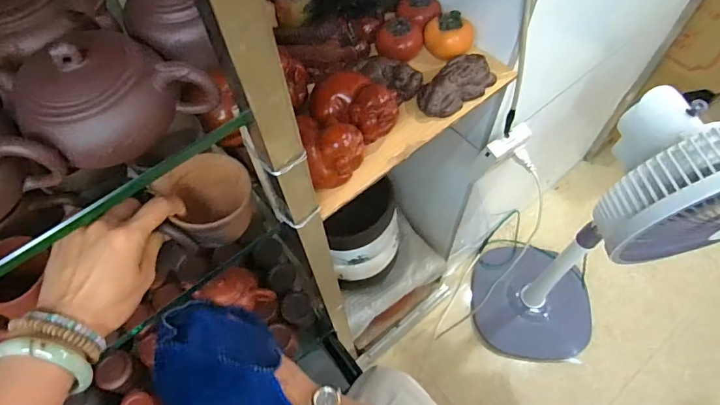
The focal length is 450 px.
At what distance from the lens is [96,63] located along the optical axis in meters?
0.292

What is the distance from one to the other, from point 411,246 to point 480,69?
0.553 m

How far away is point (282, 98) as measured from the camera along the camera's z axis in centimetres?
31.1

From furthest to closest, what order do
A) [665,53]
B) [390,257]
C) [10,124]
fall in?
1. [665,53]
2. [390,257]
3. [10,124]

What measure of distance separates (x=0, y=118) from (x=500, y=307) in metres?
1.122

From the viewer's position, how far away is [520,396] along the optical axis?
110.7 cm

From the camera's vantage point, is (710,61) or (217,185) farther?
(710,61)

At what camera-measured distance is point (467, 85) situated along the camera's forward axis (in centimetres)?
53.3

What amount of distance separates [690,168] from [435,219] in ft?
1.884

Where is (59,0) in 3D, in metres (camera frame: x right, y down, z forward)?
(-0.224, -0.151, 0.333)

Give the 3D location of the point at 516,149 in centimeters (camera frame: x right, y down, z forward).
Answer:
(23.8, -8.1, 67.6)

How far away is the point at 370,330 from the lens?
109.6 centimetres

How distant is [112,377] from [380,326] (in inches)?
23.48

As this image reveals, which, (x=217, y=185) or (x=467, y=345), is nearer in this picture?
(x=217, y=185)

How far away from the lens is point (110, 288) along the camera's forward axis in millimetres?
348

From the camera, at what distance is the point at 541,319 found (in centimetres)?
117.9

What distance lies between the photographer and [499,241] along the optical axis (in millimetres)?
1299

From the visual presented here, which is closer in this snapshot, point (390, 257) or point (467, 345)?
point (390, 257)

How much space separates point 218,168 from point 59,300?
0.175 meters

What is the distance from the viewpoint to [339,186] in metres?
0.483

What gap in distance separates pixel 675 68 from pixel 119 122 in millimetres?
1208

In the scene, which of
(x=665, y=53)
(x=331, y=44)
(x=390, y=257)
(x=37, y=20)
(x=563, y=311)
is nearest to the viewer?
(x=37, y=20)

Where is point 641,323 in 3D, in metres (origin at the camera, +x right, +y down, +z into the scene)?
(0.748, 0.322, 1.186)
